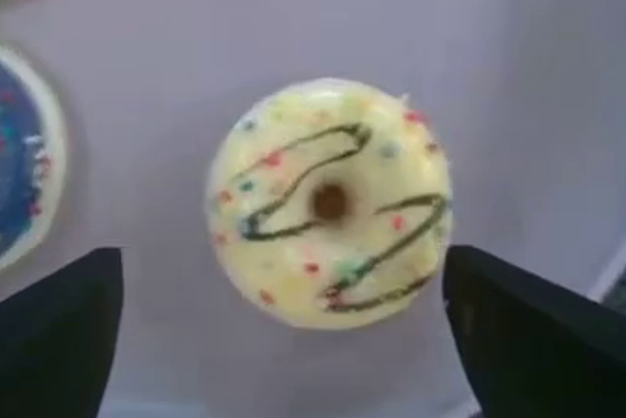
Which way should the lavender plate located at (565,111) be pushed to move it toward the nearest side edge of the photo, left or right?

Right

Would cropping away the left half of this picture keep the part of the lavender plate located at (565,111) in view?

Yes

